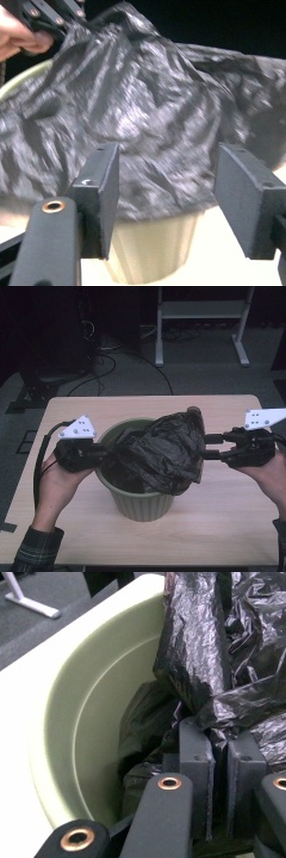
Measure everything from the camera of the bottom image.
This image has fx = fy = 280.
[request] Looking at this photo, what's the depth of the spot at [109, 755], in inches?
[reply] It's 7.8 inches away.
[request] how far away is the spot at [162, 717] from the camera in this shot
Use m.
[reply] Roughly 0.157 metres from the viewpoint.
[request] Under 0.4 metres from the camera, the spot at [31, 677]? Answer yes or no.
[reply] No.
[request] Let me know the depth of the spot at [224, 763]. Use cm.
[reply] The camera is 8.6 centimetres from the spot at [224, 763].
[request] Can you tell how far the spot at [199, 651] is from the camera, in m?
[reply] 0.109 metres or so.
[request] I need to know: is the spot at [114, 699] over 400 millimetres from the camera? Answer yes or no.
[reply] No.
